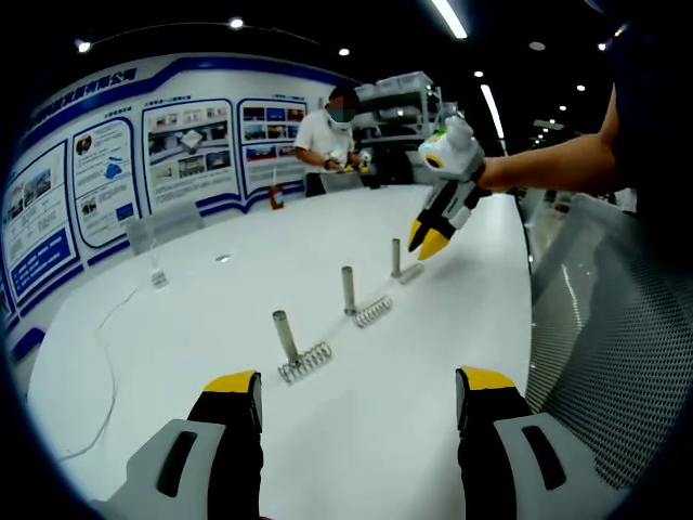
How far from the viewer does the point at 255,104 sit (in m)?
1.789

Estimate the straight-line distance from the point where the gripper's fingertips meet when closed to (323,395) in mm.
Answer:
75

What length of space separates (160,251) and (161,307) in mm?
514

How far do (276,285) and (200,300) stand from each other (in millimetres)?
134

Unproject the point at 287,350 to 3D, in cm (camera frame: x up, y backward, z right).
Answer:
(-7.4, -18.7, -5.9)

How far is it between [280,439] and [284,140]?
8.881 feet

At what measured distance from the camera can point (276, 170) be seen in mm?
2277

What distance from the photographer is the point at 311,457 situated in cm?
11.4

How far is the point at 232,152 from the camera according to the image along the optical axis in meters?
1.811

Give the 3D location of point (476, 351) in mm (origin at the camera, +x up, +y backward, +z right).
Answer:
(-84, -192, 121)

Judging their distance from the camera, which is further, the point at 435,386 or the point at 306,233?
the point at 306,233

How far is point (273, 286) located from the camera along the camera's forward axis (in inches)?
13.50

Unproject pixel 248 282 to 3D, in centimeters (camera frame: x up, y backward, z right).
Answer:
(-2.7, -36.1, -17.9)

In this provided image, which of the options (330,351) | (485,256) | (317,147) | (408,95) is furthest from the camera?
(408,95)

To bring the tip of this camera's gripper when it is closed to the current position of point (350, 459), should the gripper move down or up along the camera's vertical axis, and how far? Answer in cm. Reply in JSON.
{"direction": "down", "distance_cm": 7.1}

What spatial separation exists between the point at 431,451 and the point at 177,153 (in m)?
2.325

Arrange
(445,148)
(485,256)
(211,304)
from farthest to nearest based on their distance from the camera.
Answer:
(485,256)
(211,304)
(445,148)

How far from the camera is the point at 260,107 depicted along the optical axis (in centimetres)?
185.2

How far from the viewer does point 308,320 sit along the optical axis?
10.28 inches

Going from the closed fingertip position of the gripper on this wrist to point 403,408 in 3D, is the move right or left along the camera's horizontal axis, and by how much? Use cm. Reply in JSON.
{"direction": "right", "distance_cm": 3.4}

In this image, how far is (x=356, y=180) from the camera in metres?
1.599

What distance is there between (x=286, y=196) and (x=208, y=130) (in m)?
1.186

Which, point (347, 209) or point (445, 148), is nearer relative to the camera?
point (445, 148)

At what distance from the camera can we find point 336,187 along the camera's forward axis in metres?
1.495

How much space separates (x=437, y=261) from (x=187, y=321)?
41.2 centimetres

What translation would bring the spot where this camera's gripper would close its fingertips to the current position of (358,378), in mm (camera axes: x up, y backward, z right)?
(-38, -66, 1)

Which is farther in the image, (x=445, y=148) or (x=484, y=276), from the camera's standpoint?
(x=484, y=276)
